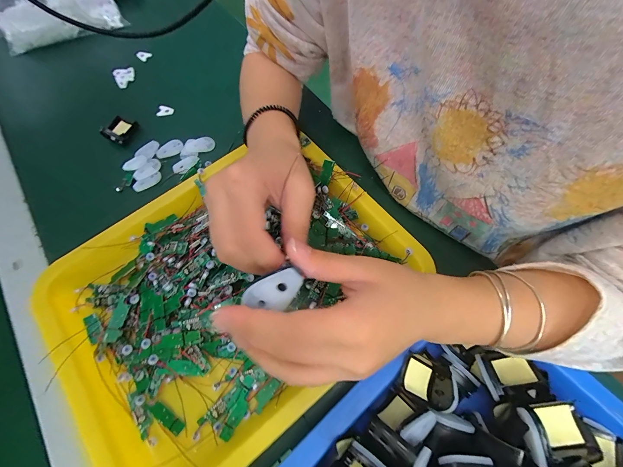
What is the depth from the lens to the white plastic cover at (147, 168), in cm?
35.8
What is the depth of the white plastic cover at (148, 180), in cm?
35.7
